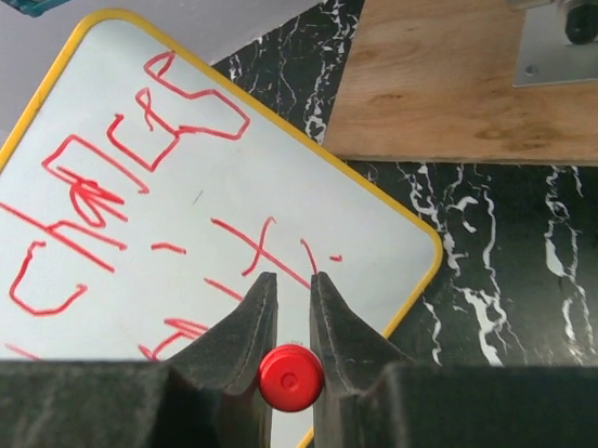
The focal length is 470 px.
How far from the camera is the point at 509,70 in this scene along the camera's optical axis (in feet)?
1.202

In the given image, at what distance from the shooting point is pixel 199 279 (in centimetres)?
30.9

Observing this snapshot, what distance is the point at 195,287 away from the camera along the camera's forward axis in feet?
1.016

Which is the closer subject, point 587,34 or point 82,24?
point 82,24

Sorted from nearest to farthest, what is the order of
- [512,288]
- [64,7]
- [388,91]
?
[512,288] < [388,91] < [64,7]

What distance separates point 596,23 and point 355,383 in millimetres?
330

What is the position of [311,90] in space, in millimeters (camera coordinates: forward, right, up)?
(514, 13, 146)

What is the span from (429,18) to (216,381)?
1.443ft

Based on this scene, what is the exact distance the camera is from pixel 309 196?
312mm

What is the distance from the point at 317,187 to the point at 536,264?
0.160 m

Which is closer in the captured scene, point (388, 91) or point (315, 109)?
point (388, 91)

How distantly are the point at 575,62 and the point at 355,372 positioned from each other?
352mm

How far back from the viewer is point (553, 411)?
0.032m

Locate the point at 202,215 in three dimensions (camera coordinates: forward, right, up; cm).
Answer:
(29.8, -6.2, 0.5)

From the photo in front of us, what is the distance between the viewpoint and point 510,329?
0.318 meters

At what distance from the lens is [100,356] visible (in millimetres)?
308

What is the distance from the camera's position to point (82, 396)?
0.106ft

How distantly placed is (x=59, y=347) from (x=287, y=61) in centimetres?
40.0

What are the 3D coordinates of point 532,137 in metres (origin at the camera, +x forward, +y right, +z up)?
(0.338, 0.169, 0.062)

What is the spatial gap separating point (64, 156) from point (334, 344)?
24.1 cm

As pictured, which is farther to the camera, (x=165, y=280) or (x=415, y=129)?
(x=415, y=129)

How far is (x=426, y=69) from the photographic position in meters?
0.414

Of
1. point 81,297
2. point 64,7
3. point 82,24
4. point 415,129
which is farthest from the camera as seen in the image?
point 64,7
